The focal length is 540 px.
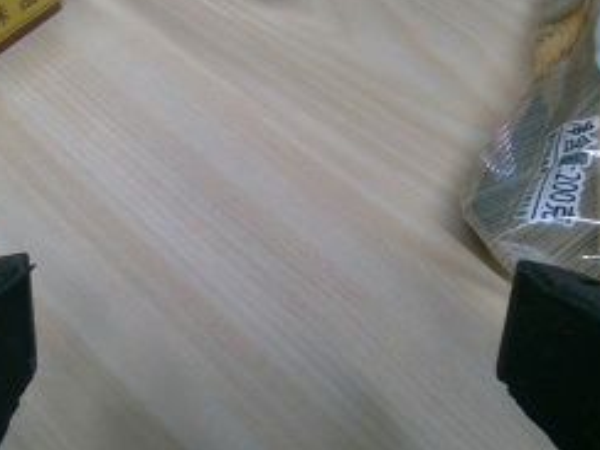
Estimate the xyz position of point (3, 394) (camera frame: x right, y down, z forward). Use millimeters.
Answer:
(-43, 25, 72)

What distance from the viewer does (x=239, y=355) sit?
4.86 inches

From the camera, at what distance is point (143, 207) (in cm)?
13.7

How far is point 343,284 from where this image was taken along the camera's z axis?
13.8cm

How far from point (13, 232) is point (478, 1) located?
0.571ft

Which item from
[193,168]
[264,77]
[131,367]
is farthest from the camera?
[264,77]

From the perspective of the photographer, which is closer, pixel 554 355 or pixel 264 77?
pixel 554 355

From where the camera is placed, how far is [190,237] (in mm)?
135

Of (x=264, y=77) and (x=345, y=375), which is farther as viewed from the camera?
(x=264, y=77)

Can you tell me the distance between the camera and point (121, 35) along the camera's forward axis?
0.164m

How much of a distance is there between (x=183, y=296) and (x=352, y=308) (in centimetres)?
4.2

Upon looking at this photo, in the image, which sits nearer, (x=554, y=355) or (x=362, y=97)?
(x=554, y=355)

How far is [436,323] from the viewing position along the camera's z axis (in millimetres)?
138

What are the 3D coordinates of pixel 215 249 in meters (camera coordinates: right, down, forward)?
(-0.022, 0.006, 0.135)

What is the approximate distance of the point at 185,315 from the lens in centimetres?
12.5

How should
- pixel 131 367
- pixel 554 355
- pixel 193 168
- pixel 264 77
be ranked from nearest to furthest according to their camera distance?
1. pixel 554 355
2. pixel 131 367
3. pixel 193 168
4. pixel 264 77

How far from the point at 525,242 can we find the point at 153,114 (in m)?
0.105

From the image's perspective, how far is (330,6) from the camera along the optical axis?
18.7cm

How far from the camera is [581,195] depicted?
14.9 cm

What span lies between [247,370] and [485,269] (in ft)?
0.227

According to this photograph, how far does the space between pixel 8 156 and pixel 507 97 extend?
0.499 feet

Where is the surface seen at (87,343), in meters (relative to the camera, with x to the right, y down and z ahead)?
(-0.049, 0.027, 0.117)

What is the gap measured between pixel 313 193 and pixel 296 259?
0.021 m
